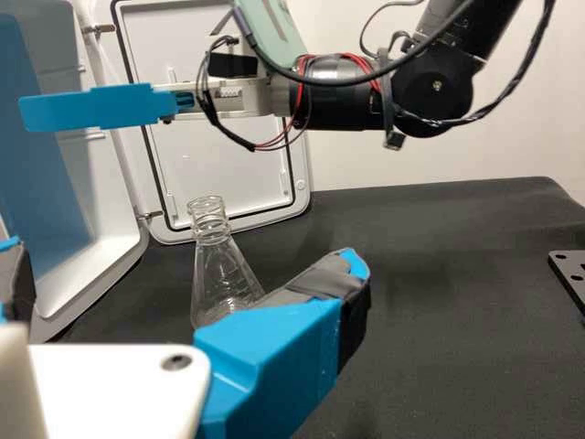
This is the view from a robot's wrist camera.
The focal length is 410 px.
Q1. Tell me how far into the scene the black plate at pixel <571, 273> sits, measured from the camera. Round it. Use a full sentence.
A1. The black plate at pixel <571, 273> lies at roughly 0.40 m from the camera.

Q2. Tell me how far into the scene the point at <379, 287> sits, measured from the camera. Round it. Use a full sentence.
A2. The point at <379, 287> lies at roughly 0.45 m from the camera.

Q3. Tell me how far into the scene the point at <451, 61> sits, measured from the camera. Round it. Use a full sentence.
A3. The point at <451, 61> lies at roughly 0.31 m from the camera.

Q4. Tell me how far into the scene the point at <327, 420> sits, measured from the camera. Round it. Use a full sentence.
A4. The point at <327, 420> lies at roughly 0.30 m from the camera.

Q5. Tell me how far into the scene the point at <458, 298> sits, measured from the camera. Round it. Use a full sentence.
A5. The point at <458, 298> lies at roughly 0.41 m from the camera.

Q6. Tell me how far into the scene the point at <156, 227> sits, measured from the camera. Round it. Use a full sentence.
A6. The point at <156, 227> lies at roughly 0.62 m from the camera.

